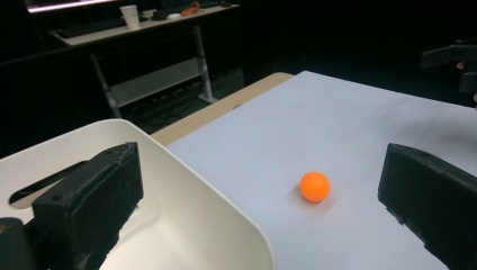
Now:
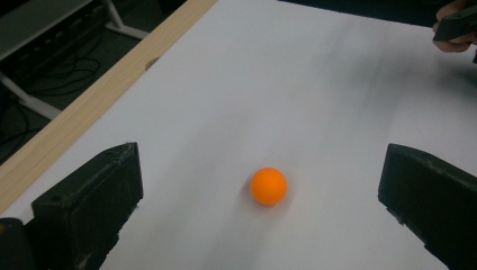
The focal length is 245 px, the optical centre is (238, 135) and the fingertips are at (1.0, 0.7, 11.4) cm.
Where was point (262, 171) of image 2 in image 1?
[310, 173]
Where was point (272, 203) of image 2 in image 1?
[317, 200]
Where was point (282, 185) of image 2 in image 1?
[326, 185]
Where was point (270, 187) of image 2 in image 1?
[315, 185]
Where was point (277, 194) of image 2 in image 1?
[321, 192]
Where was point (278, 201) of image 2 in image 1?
[322, 199]
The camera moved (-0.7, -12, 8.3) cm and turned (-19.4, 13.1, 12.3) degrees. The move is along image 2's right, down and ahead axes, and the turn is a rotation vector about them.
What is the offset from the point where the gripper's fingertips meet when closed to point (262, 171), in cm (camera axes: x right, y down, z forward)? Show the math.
Match in image 1: (310, 173)
Lens distortion: small
Without the rotation = (310, 173) rotated by (19.4, -13.1, -12.3) degrees = (250, 80)
Shift in y = 80 − 171 = -91 px
Pixels from centre = 80 − 135 = -55 px
Depth = (focal length × move down − pixels from centre × move ahead) / shift = (245 × (-12) − (-55) × 8.3) / (-91) = (-2940 − (-456.5)) / (-91) = -2483.5 / (-91) = 27.3 cm
Right of the camera = (x − centre x) × depth / focal length = (262 − 238) × 27.3 / 245 = 2.7 cm
Down from the camera = (y − centre y) × depth / focal length = (171 − 135) × 27.3 / 245 = 4.0 cm
Offset = (right, down, depth) − fingertips = (2.7, 4.0, 27.3) − (1.0, 0.7, 11.4) = (1.7, 3.3, 15.9) cm
Between the fingers? no
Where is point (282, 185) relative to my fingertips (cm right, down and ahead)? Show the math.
Match in image 1: (326, 185)
Lens distortion: small
Without the rotation = (326, 185) rotated by (19.4, -13.1, -12.3) degrees = (266, 88)
Shift in y = 88 − 185 = -97 px
Pixels from centre = 88 − 135 = -47 px
Depth = (focal length × move down − pixels from centre × move ahead) / shift = (245 × (-12) − (-47) × 8.3) / (-97) = (-2940 − (-390.1)) / (-97) = -2549.9 / (-97) = 26.3 cm
Right of the camera = (x − centre x) × depth / focal length = (282 − 238) × 26.3 / 245 = 4.7 cm
Down from the camera = (y − centre y) × depth / focal length = (185 − 135) × 26.3 / 245 = 5.4 cm
Offset = (right, down, depth) − fingertips = (4.7, 5.4, 26.3) − (1.0, 0.7, 11.4) = (3.7, 4.7, 14.9) cm
Between the fingers? no
